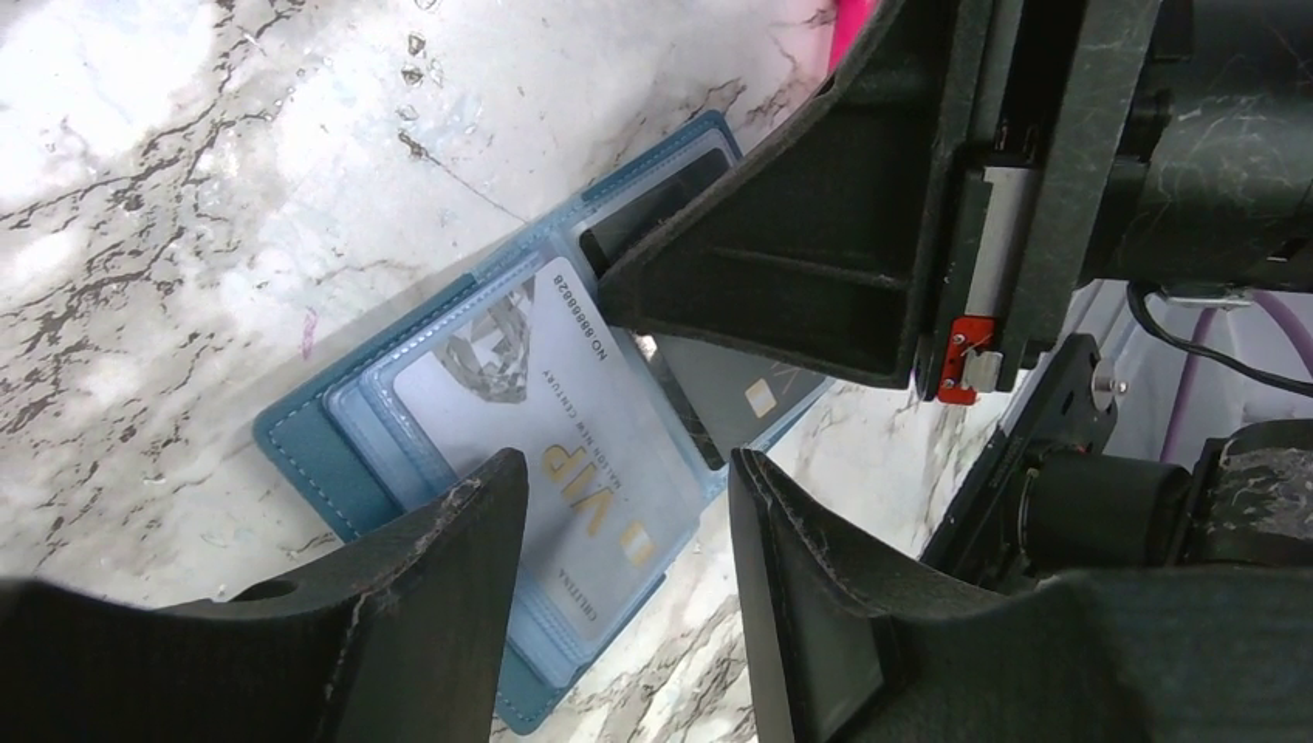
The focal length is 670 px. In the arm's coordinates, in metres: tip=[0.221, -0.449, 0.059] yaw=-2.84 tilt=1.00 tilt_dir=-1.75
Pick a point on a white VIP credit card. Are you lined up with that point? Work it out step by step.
White VIP credit card: pixel (527, 383)
Spot straight below the gripper: (566, 450)
Offset right in the image ≈ -0.011 m
Offset up in the image ≈ 0.017 m
Image right, in the arm's axes = (cos(yaw), sin(yaw)) = (cos(-2.84), sin(-2.84)) = (-0.955, -0.297)
Image up, in the arm's axes = (-sin(yaw), cos(yaw)) = (0.297, -0.955)
Move = offset right * image right + offset up * image up = -0.011 * (-0.955, -0.297) + 0.017 * (0.297, -0.955) = (0.016, -0.013) m
New position = tip + move = (0.221, -0.449) + (0.016, -0.013) = (0.237, -0.462) m
Length of the move = sqrt(0.016^2 + (-0.013)^2) = 0.021 m
Lined up (within 0.02 m)? 0.021 >= 0.02, so no
